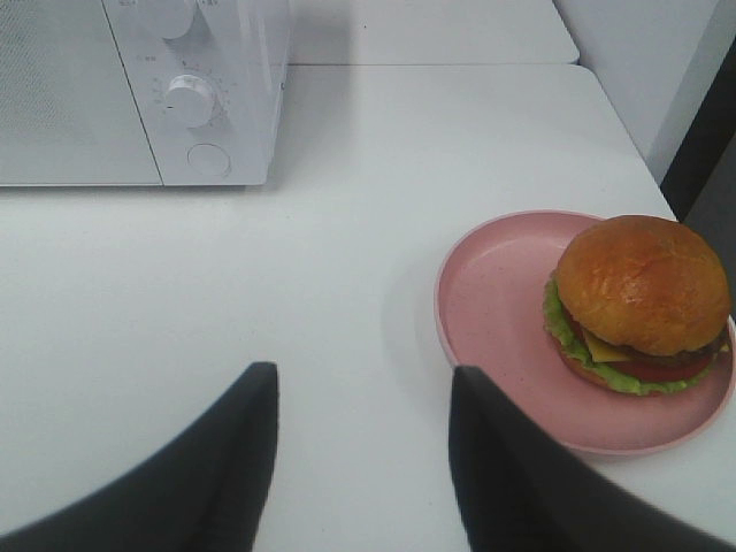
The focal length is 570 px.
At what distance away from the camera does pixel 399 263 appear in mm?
477

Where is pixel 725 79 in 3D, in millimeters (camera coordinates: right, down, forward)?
(320, -157, 522)

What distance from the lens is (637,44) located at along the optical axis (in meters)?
0.592

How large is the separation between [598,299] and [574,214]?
116 millimetres

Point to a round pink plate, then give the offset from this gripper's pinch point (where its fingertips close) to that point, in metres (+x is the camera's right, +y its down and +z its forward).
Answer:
[493,299], offset (0.094, 0.003, 0.313)

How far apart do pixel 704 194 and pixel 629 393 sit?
44.5 cm

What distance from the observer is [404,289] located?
1.502 feet

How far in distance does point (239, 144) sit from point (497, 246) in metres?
0.232

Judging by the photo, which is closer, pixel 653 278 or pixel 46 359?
pixel 653 278

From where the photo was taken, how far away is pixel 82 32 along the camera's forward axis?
0.415 meters

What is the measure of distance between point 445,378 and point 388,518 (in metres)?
0.101

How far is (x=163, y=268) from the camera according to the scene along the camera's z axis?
0.476 metres

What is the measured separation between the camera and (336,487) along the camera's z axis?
354 millimetres

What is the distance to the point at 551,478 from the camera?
77 millimetres

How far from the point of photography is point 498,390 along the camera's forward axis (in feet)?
0.339

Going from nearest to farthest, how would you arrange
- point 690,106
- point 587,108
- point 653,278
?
point 653,278 → point 690,106 → point 587,108

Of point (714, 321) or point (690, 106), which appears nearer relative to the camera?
point (714, 321)

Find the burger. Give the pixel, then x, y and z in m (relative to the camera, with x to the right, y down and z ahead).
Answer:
(642, 301), at (0.158, 0.028, 0.334)

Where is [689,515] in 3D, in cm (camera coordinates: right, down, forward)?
(18.8, 15.3, 34.0)
